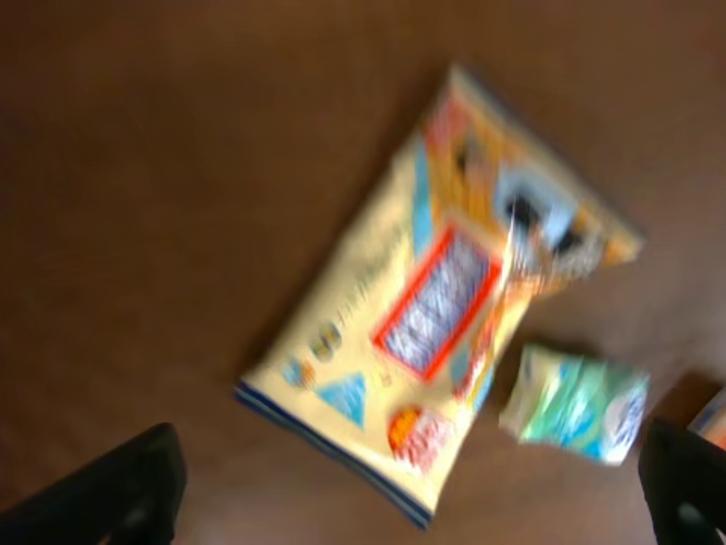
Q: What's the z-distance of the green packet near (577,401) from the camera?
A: The camera is 285 millimetres from the green packet near (577,401).
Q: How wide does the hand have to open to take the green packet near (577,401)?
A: The green packet near (577,401): about 76 millimetres.
